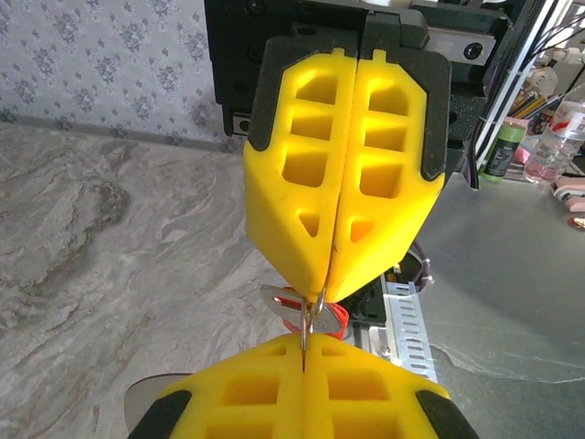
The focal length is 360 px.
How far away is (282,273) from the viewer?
95 millimetres

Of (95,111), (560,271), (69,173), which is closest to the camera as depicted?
(560,271)

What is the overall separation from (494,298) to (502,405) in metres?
0.15

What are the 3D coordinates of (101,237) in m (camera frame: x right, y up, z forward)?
(-0.261, -0.023, 0.474)

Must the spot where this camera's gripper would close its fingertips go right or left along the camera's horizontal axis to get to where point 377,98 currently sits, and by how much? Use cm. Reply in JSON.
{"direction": "right", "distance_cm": 2.1}

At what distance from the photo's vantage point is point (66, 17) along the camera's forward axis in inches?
24.29

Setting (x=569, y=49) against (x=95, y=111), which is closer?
(x=95, y=111)

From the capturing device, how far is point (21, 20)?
0.62 m

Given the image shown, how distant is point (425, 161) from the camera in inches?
3.46

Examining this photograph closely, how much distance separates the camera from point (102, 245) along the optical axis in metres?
0.47

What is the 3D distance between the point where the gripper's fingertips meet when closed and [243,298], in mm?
348

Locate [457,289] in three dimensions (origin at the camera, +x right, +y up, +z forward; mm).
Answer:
(218, -94, 484)

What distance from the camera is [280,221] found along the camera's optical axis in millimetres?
83

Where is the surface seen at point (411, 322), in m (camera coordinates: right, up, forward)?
(0.140, -0.124, 0.434)

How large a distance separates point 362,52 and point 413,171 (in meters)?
0.04

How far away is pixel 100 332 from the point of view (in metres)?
0.37

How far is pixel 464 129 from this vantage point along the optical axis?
0.452 feet

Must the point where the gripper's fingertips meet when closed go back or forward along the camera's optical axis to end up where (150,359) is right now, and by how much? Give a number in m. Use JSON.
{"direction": "forward", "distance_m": 0.265}

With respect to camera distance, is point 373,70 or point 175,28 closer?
point 373,70

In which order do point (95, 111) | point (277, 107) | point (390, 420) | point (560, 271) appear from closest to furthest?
point (390, 420), point (277, 107), point (560, 271), point (95, 111)

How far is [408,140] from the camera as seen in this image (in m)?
0.09

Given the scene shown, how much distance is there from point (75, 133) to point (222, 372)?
29.16 inches

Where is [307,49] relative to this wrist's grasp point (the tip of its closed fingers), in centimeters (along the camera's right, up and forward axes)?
(0.2, 8.2, 0.6)

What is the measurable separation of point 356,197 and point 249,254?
411 millimetres

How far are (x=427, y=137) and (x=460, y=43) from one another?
0.174 feet

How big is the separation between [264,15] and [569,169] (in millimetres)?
933
